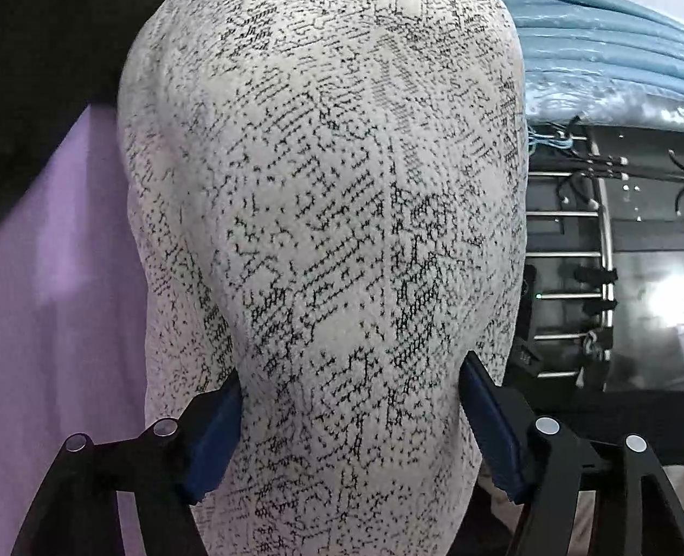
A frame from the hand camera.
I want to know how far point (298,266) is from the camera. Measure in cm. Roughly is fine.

10 cm

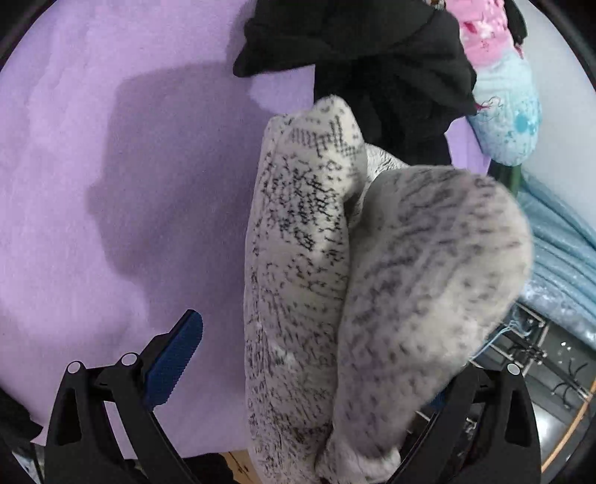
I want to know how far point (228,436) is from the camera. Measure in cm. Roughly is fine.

32 cm

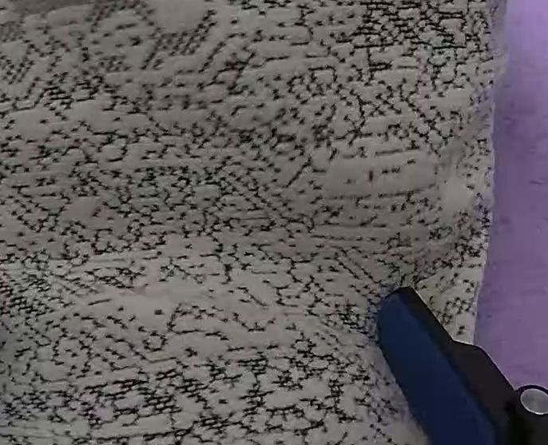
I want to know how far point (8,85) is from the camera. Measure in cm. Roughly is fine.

9 cm

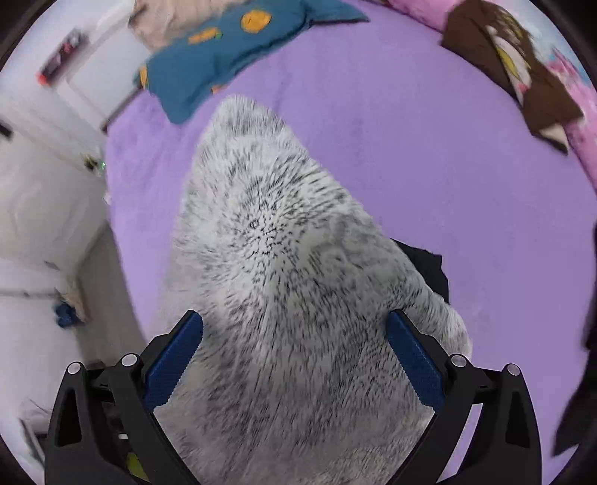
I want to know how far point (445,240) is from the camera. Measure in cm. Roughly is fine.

27 cm

